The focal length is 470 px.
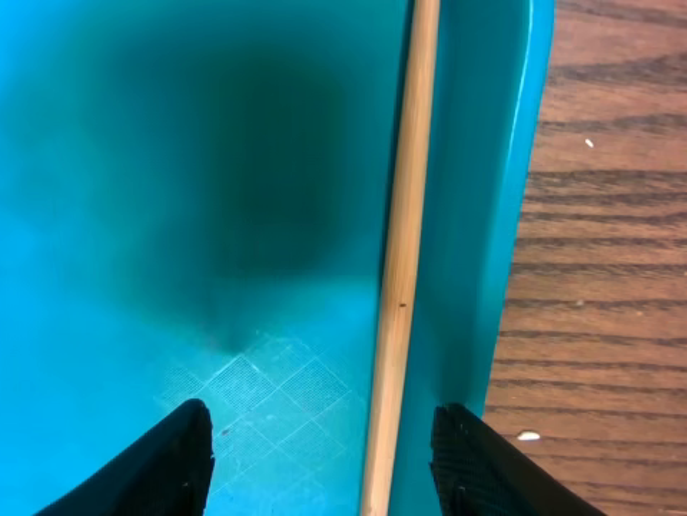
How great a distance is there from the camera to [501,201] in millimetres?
86

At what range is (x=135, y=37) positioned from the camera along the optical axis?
0.089 m

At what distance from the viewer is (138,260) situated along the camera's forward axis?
0.336 feet

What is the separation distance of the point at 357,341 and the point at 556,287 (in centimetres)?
4.9

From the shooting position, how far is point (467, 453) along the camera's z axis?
7.6 centimetres

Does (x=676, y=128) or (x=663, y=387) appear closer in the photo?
(x=676, y=128)

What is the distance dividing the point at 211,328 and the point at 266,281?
0.018m

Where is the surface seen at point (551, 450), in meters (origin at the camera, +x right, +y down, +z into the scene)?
(0.056, 0.052, 0.127)

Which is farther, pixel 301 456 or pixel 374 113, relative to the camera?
pixel 301 456

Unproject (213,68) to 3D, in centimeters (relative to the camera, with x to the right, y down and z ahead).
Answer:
(-2.6, -3.8, 9.1)

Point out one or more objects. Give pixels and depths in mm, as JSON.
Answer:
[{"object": "stick", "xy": [404, 215], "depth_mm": 96}]

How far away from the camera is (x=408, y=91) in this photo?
90 millimetres

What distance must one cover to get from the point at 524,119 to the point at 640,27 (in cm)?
3.9

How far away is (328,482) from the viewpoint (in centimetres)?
12.3

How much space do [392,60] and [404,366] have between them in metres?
0.065

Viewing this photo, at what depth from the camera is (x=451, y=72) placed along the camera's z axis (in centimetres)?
8.8

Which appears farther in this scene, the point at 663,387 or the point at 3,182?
the point at 663,387

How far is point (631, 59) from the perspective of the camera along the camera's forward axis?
0.097 metres
